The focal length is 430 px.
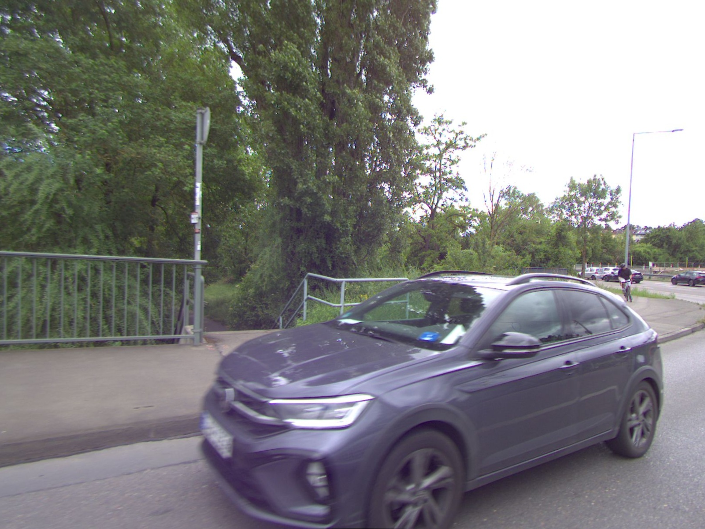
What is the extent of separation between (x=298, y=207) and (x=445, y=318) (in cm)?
835

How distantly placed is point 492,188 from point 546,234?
4.43 m

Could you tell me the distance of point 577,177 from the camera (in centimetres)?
3866

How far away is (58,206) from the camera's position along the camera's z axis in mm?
7511

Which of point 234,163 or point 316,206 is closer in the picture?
point 316,206

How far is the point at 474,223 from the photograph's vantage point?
32.3 m

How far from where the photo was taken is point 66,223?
25.2 feet

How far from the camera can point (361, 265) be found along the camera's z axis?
40.4 feet

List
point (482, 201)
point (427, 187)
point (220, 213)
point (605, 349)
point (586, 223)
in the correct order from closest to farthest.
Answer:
point (605, 349), point (220, 213), point (482, 201), point (427, 187), point (586, 223)

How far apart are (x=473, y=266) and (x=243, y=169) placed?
28.5 feet

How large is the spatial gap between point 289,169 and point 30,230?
5.13 metres

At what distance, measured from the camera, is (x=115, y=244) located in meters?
9.10

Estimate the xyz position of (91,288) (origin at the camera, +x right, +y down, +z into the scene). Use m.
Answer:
(-4.65, 0.41, 7.79)

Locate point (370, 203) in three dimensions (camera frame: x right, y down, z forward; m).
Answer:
(0.48, -1.54, 11.40)

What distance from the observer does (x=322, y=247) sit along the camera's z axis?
1189 centimetres

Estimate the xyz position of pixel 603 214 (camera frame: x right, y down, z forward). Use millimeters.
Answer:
(22588, -4372, 38700)

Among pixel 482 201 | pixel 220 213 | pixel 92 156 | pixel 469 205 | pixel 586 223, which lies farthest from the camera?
pixel 586 223

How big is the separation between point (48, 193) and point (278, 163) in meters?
4.77

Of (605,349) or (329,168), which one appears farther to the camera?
(329,168)

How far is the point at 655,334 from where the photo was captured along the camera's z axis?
158 inches

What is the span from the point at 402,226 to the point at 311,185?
13.5ft

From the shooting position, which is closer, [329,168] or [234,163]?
[329,168]

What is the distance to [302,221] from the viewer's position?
1106 centimetres
